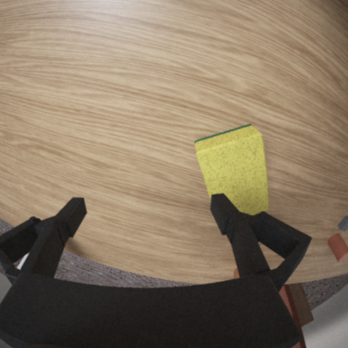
Prompt: Is the cylinder at column 339, row 248 leftward or rightward of the gripper?
Response: Right

Prompt: Estimate the sideways and vertical offset of the block at column 345, row 223 from the gripper's line of sight. I need it in cm.
Response: 39.8 cm right; 14.2 cm down

Prompt: vertical offset, wrist-cam image, gripper line to the cylinder at column 339, row 248
I need it in cm.
Response: 19.8 cm down

Prompt: Figure out the distance from the fingertips to the sponge at column 235, row 167. I need it in cm.
Response: 11.4 cm

Prompt: How far in the gripper's pointing direction does the cylinder at column 339, row 248 lie beyond the fingertips, in cm?
Response: 6.4 cm

